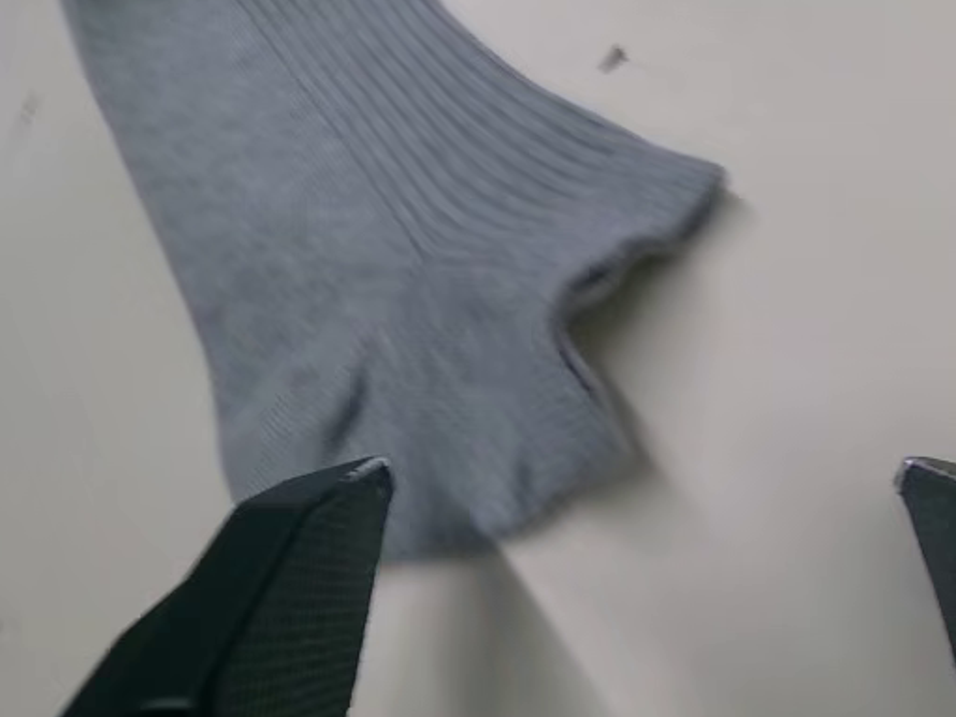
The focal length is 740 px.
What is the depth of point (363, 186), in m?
0.15
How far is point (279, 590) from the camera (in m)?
0.07
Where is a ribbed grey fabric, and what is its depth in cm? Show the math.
Position in the image: (388, 219)
Edges: (180, 283), (620, 130)
Size in the image = sqrt((620 - 180)^2 + (283 - 130)^2) = 466 px
Actual size ≈ 9.5 cm
Depth = focal length * actual size / size in the image = 740 * 9.5 / 466 = 15.1 cm
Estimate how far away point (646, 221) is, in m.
0.12
